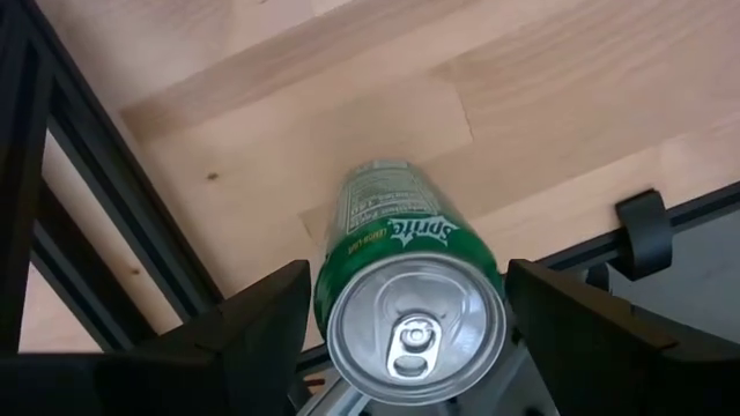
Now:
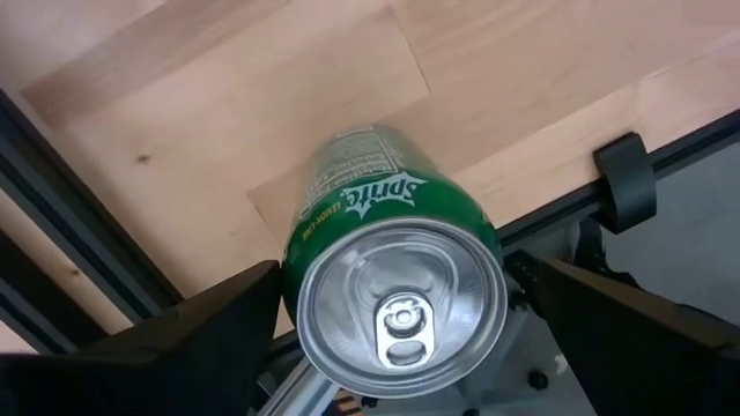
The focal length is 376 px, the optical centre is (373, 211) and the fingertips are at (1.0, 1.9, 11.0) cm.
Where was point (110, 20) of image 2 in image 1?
[201, 58]
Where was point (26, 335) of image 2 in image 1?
[92, 331]
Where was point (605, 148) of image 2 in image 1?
[626, 201]
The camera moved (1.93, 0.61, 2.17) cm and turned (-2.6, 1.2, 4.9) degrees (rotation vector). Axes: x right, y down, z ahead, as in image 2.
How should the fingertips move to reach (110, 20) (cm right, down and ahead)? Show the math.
Match in image 1: (201, 58)
Lens distortion: small
Without the rotation = (201, 58) rotated by (2.6, -1.2, -4.9) degrees = (174, 52)
Parallax in x = 174 − 110 = 64 px
Pixels from centre = 174 − 373 = -199 px
Depth = (focal length × move right − pixels from centre × move ahead) ÷ parallax = (376 × 1.93 − (-199) × 2.17) ÷ 64 = (725.68 − (-431.83)) ÷ 64 = 1157.51 ÷ 64 = 18.1 cm
Right of the camera ≈ -12.8 cm
Down from the camera ≈ -9.3 cm
From the fingertips = (right, down, depth) − fingertips = (-12.8, -9.3, 18.1) − (1.0, 1.9, 11.0) = (-13.8, -11.2, 7.1) cm
Would the fingertips close on that exact spot? no
